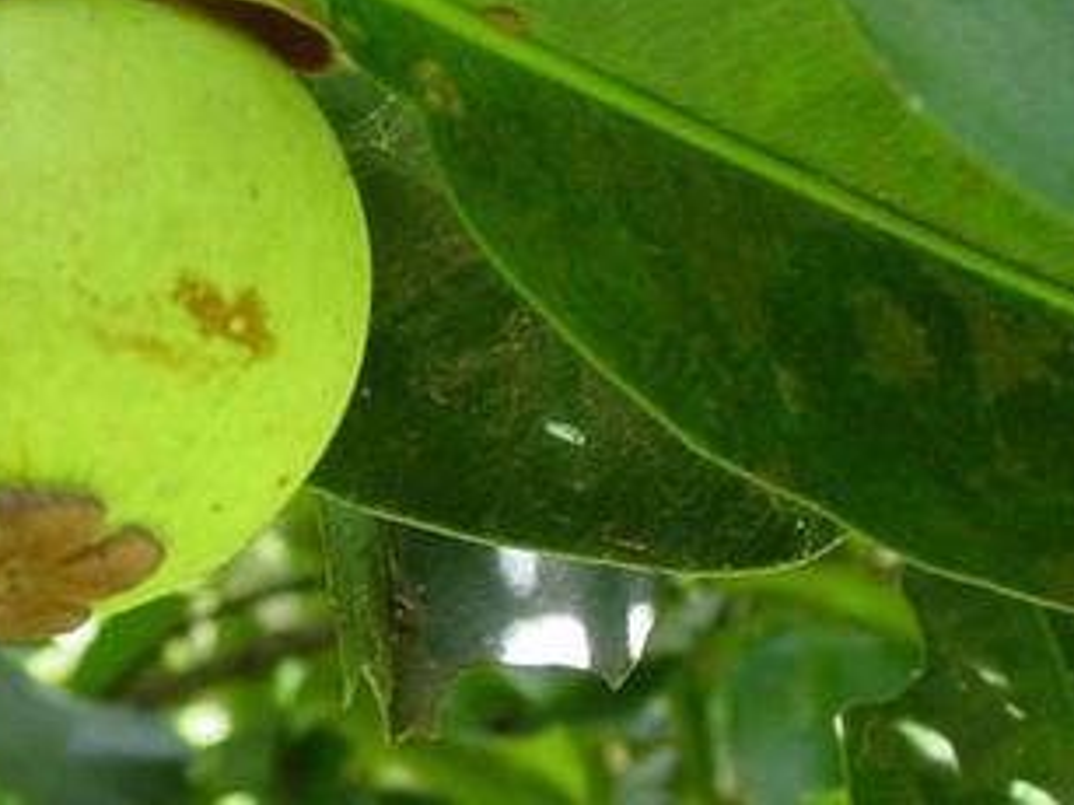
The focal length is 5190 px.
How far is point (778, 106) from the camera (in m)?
0.438
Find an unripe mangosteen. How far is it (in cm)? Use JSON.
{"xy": [5, 281], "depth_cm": 38.3}
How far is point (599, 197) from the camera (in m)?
0.443
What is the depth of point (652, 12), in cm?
43.9
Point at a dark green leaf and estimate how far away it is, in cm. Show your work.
Position in the image: (512, 400)
Endpoints: (327, 99), (732, 568)
Span in the image = sqrt((732 - 327)^2 + (568 - 99)^2) = 620 px
True span ≈ 6.0 cm
Distance = focal length * true span / span in the image = 5190 * 6.0 / 620 = 50.2 cm
